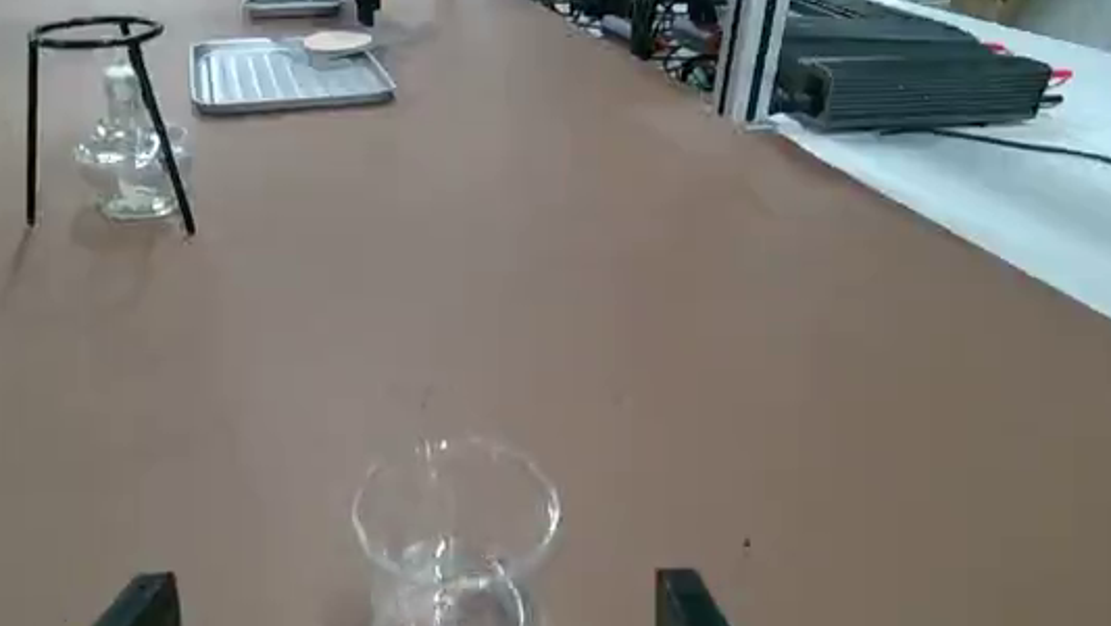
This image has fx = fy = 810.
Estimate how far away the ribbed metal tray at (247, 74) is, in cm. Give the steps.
True size ≈ 20.2 cm
Edges: (190, 79), (381, 66)
Apparent size = √((381 - 190)² + (79 - 66)²) = 191 px
Depth = focal length × true size / apparent size = 810 × 20.2 / 191 = 85.7 cm
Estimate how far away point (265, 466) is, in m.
0.344
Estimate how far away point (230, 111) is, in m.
0.764
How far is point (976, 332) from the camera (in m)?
0.449
